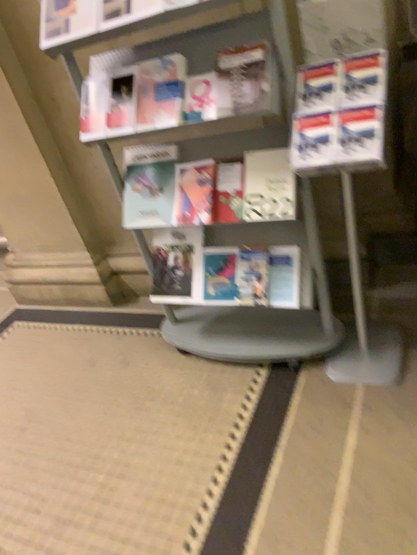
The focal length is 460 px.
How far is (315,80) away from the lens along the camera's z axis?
47.5 inches

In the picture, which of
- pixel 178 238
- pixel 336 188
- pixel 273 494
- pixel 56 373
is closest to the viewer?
pixel 273 494

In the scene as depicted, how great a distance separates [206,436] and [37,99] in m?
1.58

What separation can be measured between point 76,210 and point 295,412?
142 cm

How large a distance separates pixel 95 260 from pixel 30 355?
0.57 metres

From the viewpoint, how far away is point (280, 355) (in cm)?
168

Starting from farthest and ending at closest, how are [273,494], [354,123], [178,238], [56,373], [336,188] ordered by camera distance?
[56,373]
[178,238]
[336,188]
[273,494]
[354,123]

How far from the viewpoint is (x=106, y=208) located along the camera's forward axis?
7.44ft

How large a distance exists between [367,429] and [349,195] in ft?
2.34

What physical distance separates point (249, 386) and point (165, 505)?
0.51 metres

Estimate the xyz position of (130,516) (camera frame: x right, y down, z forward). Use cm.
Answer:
(-23, 73, 137)

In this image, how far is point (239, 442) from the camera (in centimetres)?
148

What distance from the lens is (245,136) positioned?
154 centimetres

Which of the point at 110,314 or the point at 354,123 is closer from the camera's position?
the point at 354,123

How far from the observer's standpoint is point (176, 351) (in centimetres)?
196

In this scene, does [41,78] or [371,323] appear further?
[41,78]

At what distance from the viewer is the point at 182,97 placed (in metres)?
1.32

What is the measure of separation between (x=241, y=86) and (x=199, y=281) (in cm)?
71

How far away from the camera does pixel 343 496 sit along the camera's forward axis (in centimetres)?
124

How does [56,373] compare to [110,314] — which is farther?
[110,314]

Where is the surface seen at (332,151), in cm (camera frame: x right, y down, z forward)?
(31, -30, 114)

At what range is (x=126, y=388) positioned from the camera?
6.11 ft

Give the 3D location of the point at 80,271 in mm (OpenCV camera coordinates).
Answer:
(-661, -3, 2391)
